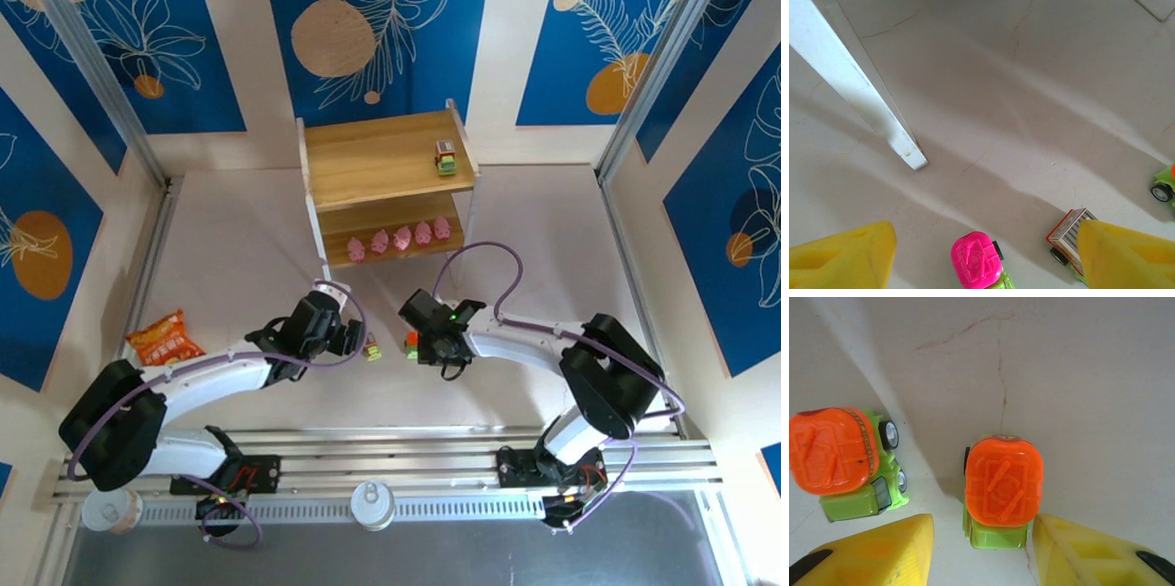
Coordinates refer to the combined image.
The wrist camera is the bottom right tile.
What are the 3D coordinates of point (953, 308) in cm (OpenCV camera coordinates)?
(-1.1, -5.6, 9.8)

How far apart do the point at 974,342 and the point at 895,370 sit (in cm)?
3.7

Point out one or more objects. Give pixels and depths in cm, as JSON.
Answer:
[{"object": "orange-topped car", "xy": [1003, 490], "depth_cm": 7.3}]

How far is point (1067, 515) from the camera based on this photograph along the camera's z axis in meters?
0.112

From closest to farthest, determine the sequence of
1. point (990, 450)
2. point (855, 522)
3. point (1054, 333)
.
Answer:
point (990, 450), point (1054, 333), point (855, 522)

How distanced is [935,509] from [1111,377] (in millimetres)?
99

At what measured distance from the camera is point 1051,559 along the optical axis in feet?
0.236

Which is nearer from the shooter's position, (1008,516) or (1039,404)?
(1008,516)

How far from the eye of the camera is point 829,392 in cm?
10.7

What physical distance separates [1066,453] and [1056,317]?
0.058 meters

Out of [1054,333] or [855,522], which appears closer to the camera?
[1054,333]

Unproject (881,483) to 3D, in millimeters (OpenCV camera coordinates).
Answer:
(-39, 16, 92)

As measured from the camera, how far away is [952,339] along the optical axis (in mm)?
100

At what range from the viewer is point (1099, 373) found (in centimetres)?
10.0

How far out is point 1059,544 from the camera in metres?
0.067

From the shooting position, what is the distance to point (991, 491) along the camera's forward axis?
0.073 m

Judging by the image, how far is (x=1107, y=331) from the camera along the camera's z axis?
0.097 m

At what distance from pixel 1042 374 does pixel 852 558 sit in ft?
0.305
